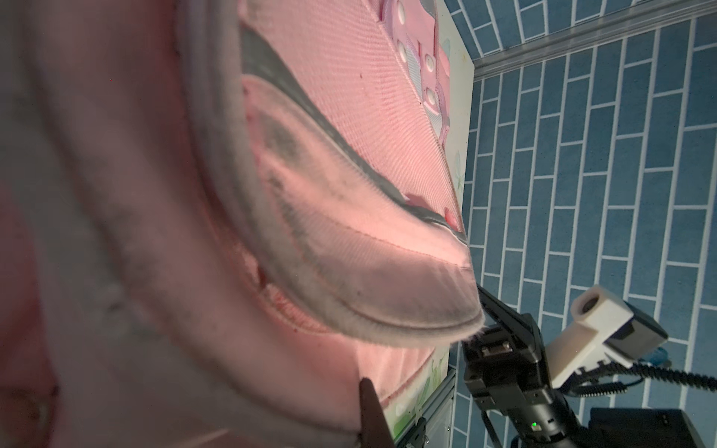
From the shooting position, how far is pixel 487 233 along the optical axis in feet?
2.06

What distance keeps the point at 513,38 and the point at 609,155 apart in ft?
0.98

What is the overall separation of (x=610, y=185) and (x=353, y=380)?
2.192ft

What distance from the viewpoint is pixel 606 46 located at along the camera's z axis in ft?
1.62

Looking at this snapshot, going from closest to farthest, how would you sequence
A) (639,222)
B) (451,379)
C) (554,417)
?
(554,417) < (639,222) < (451,379)

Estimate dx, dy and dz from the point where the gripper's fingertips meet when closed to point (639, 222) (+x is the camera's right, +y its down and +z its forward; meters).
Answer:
(0.539, -0.080, 0.371)

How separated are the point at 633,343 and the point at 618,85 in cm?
55.0

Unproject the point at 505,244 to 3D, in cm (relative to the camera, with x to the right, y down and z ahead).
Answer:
(37.2, 1.4, 60.4)

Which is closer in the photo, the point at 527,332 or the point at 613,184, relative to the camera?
the point at 527,332

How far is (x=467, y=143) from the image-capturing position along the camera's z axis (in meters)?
0.59

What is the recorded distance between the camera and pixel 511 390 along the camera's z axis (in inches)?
8.73

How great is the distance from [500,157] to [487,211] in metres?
0.12

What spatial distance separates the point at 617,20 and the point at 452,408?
34.22 inches

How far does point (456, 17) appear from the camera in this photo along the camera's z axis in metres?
0.49

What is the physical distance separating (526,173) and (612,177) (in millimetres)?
141

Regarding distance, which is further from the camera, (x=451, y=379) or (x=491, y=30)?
(x=451, y=379)

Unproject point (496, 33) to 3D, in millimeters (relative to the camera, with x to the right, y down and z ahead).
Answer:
(303, -400, 521)

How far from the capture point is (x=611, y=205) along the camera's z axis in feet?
1.60

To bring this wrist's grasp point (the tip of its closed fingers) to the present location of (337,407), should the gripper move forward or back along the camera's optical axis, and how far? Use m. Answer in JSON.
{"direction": "back", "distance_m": 0.018}

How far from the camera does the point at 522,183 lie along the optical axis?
581 millimetres

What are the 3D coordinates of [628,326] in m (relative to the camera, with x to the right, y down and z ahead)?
(0.214, 0.063, 0.192)

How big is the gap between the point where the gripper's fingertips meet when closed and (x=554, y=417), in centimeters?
24.0

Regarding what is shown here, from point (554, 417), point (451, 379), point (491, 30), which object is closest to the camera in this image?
point (554, 417)

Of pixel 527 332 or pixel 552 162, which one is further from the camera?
pixel 552 162

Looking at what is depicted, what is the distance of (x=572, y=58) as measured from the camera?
525 mm

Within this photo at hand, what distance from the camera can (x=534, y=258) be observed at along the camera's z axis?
0.57 m

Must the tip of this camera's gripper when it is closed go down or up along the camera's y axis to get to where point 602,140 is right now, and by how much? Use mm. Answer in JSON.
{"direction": "up", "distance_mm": 234}
